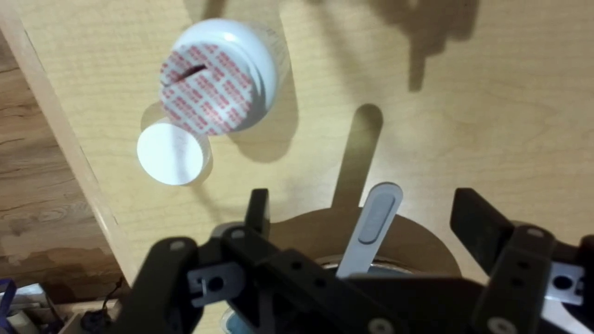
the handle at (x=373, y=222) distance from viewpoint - 20 centimeters.
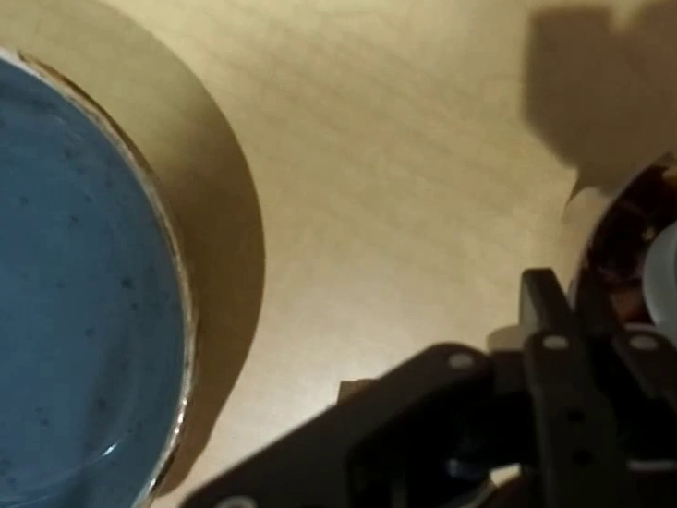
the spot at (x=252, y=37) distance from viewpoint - 23 centimeters.
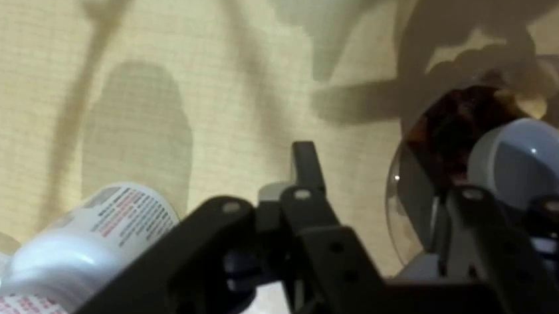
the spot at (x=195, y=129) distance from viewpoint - 22 centimeters.
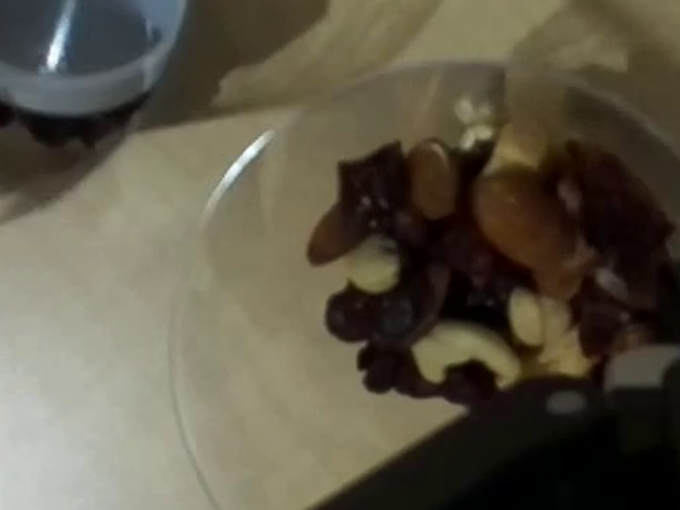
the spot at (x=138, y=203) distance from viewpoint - 23 centimeters.
